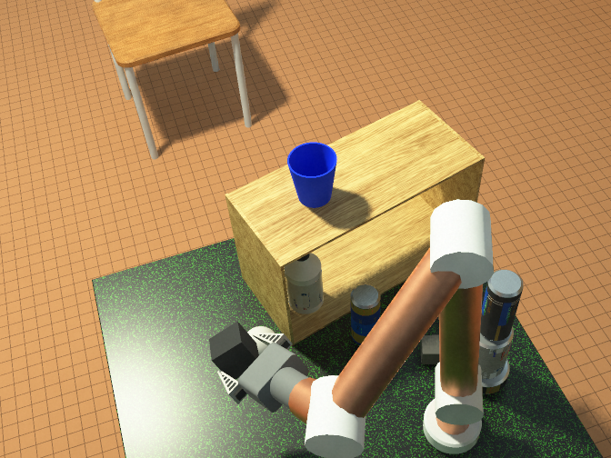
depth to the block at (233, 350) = 1.15 m
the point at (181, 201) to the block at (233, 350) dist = 1.63 m
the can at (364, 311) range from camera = 1.32 m
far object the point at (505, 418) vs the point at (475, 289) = the point at (505, 418)
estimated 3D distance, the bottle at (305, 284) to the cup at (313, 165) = 0.22 m
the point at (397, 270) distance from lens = 1.52 m
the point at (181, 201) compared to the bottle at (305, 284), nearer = the bottle at (305, 284)
